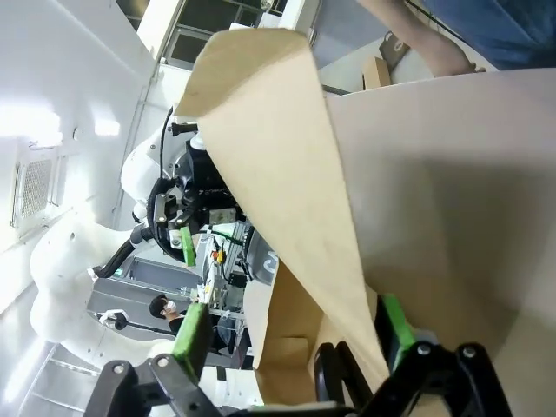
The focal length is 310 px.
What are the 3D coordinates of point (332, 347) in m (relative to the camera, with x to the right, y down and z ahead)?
(0.063, 0.153, 0.337)

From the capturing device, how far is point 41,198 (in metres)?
2.442

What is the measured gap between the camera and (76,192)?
3.383m

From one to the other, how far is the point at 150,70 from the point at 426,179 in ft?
19.432

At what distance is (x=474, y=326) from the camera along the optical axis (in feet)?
0.650

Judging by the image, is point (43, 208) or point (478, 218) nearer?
point (478, 218)

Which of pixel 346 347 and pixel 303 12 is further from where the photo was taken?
pixel 303 12

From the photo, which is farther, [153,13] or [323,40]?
[153,13]

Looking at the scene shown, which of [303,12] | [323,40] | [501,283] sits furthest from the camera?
[323,40]

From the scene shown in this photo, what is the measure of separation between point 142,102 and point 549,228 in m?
6.104

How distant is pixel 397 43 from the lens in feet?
6.276

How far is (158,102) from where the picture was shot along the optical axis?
5393 millimetres

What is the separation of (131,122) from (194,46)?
6.137 ft

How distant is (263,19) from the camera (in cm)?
372.2

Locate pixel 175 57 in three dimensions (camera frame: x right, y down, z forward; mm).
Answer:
(-1958, -2998, 5233)

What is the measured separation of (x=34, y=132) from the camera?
2.013 meters

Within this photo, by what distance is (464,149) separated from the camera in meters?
0.252

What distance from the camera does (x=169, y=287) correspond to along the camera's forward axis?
5.238 m

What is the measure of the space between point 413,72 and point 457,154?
5.998ft

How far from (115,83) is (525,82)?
177.72 inches

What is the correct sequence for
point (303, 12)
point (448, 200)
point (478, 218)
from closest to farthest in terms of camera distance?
point (478, 218) → point (448, 200) → point (303, 12)

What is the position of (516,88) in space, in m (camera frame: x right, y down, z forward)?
(0.203, -0.108, 0.195)

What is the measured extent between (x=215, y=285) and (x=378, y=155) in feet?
6.693
